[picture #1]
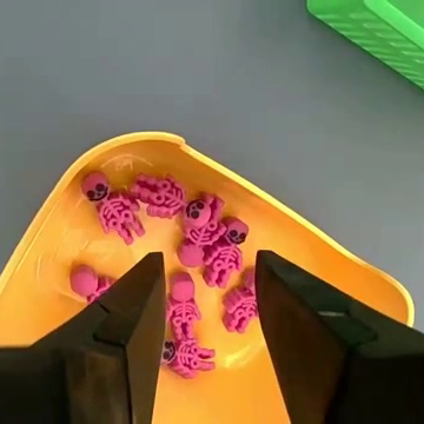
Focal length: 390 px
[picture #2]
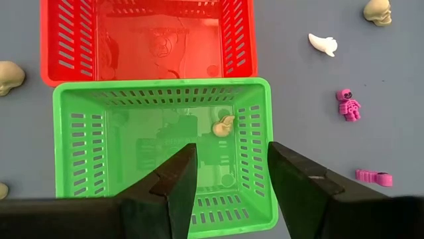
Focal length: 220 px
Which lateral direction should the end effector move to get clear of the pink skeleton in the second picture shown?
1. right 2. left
2. left
